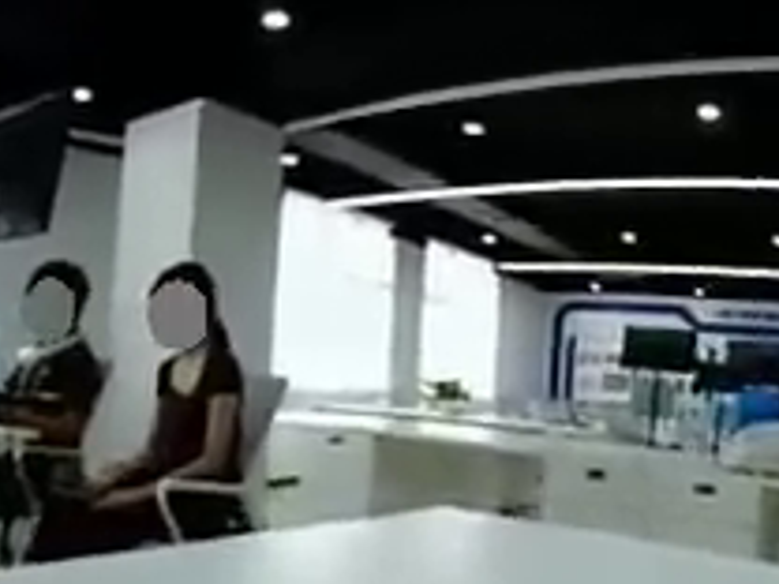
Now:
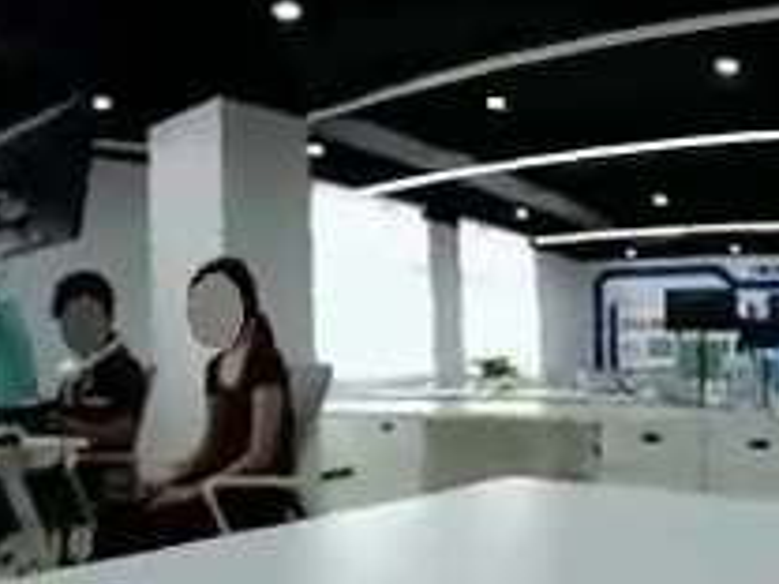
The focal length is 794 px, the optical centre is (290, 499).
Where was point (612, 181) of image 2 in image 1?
[583, 215]
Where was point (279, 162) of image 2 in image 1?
[252, 169]
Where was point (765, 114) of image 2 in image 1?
[742, 162]
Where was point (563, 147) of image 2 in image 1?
[538, 177]
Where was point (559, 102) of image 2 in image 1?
[537, 133]
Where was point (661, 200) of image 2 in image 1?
[630, 237]
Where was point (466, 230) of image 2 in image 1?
[433, 250]
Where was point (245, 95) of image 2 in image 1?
[226, 99]
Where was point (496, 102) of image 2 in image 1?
[473, 128]
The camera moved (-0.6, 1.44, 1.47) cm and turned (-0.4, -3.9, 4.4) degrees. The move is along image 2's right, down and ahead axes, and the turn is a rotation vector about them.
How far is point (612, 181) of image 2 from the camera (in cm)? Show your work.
In image 1: (583, 215)
Lens distortion: too large to triangulate
Depth ≈ 570.1 cm
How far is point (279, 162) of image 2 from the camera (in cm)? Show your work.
In image 1: (252, 169)
Lens distortion: too large to triangulate
Depth ≈ 474.7 cm
